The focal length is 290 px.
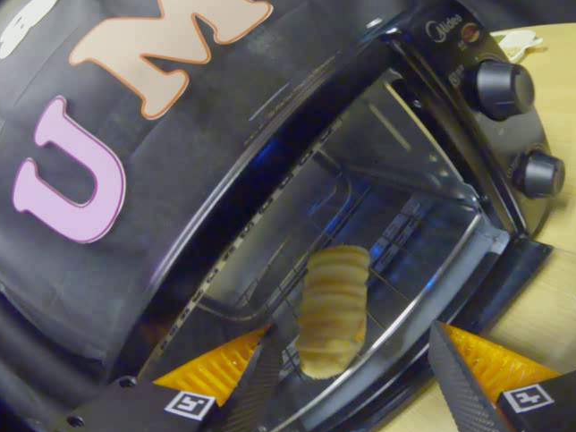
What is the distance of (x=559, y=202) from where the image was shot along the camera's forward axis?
16.3 centimetres

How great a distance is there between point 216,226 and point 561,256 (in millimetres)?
225

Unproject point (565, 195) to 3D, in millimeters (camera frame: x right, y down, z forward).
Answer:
(224, -21, 160)

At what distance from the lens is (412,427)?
0.484 feet

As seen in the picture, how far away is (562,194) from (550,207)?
0.061ft

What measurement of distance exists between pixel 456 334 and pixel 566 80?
1.266ft

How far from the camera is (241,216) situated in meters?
0.108

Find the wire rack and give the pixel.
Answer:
(394, 304)

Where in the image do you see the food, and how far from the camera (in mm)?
(332, 310), 152 mm

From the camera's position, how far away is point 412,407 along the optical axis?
0.527ft

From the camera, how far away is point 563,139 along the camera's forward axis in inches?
7.16

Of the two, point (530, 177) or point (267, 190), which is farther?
point (530, 177)

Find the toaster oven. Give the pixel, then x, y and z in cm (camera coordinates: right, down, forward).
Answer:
(421, 153), at (7.8, -4.4, 15.8)

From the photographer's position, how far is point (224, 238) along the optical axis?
0.356ft

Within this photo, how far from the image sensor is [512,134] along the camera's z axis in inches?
4.68

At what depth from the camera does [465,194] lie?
0.525 feet

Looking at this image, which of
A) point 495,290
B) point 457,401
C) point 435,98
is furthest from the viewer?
point 495,290

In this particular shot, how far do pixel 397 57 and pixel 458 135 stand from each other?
0.054 metres

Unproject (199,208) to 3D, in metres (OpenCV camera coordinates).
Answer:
(-0.033, -0.003, 0.104)

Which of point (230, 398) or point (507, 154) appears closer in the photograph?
point (230, 398)
